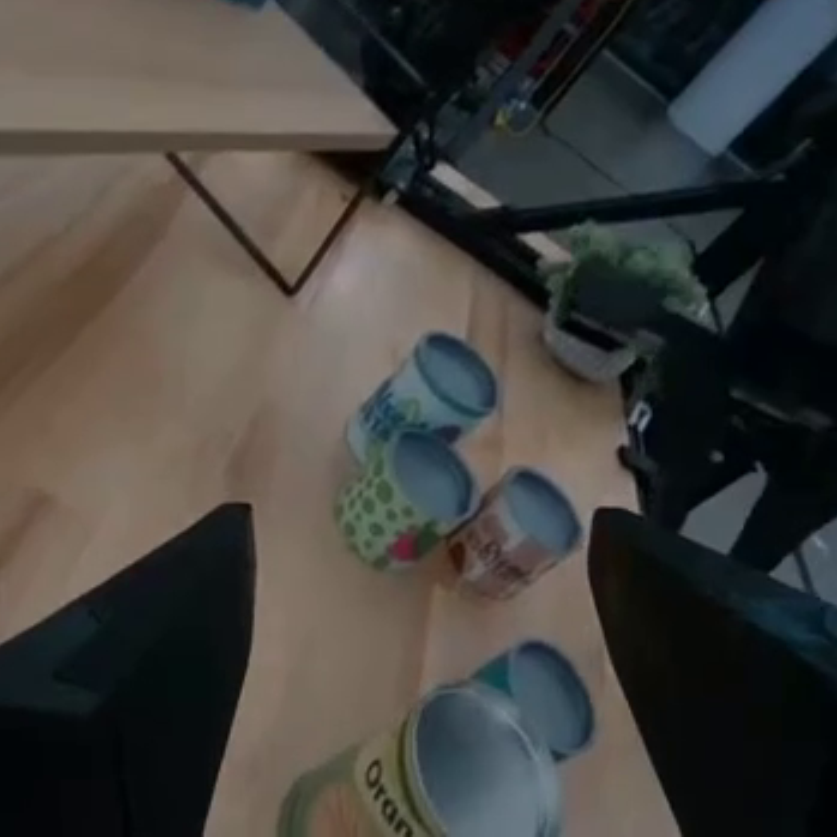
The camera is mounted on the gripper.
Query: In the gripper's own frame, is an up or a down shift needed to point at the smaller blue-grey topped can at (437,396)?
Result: Down.
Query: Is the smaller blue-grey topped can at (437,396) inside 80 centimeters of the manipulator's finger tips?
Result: Yes.
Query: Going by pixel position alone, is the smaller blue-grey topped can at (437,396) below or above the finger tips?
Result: Above.
